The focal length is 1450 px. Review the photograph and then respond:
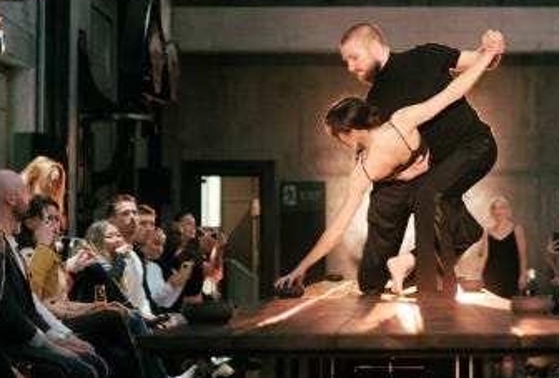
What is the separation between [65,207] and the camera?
1177cm

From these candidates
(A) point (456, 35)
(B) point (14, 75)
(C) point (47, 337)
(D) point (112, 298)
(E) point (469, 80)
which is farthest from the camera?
(A) point (456, 35)

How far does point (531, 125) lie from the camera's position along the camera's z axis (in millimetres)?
17066

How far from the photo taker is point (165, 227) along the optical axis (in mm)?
10763

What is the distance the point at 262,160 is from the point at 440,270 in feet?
41.3

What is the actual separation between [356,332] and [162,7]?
9127 mm

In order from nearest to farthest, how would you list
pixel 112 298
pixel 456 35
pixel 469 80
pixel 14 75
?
pixel 469 80 < pixel 112 298 < pixel 14 75 < pixel 456 35

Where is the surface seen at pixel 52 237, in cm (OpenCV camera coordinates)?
(-100, 21, 648)

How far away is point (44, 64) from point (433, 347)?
8.75m

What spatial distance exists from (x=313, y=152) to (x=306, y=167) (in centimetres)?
20

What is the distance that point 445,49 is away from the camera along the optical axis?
17.0 ft

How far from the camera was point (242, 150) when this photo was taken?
17361mm

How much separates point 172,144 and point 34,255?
433 inches

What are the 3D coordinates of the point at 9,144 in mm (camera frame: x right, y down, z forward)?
(-1999, -334, 10896)

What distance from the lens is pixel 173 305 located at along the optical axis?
9.20 metres

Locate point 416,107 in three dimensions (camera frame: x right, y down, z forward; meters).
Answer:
(0.45, -0.27, 4.77)

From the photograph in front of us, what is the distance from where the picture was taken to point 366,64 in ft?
16.6

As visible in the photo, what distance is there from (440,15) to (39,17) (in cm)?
642

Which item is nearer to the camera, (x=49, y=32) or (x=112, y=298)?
(x=112, y=298)

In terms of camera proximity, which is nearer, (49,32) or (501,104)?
(49,32)

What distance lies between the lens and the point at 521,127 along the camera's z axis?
17074 millimetres

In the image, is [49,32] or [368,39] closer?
[368,39]

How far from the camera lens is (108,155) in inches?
572
